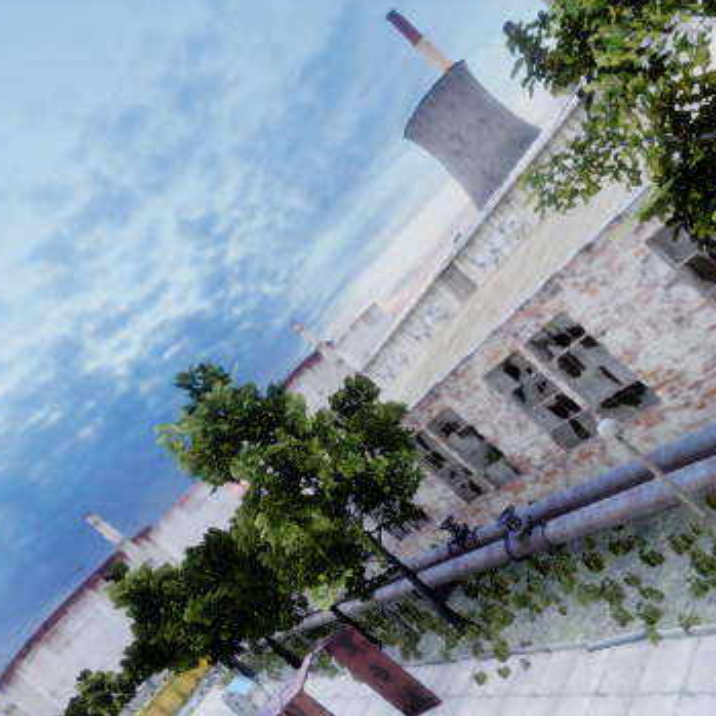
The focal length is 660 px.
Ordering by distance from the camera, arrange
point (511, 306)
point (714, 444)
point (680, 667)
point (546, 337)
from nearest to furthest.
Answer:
point (680, 667) → point (714, 444) → point (511, 306) → point (546, 337)

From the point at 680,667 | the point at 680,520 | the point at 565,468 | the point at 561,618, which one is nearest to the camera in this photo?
the point at 680,667

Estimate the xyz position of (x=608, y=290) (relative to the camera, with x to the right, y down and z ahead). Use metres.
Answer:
(5.20, -1.36, 13.14)

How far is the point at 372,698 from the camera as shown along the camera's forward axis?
19644mm

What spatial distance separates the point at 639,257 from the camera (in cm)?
1225

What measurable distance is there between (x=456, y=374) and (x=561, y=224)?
15.6 feet

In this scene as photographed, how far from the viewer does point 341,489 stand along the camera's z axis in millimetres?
16321

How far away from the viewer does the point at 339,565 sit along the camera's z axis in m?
16.1

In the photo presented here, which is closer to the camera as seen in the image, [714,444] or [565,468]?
[714,444]

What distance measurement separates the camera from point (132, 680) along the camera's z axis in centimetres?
6800

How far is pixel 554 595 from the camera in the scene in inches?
545

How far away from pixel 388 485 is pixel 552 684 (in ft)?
20.7

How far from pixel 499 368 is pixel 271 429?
20.5 m

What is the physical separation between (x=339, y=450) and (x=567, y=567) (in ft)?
21.0

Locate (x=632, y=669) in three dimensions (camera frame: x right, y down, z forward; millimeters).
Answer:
(4564, 5187, 10075)

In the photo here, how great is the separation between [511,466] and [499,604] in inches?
201

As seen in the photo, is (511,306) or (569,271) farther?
(511,306)

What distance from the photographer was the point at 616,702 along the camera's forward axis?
9.83 meters

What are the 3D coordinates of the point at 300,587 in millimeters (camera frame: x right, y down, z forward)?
(-1212, 5127, 14431)

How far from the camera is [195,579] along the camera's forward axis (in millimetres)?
30669

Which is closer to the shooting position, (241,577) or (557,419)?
(241,577)

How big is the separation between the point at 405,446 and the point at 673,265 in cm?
794

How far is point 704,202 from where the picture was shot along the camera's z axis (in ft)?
17.9
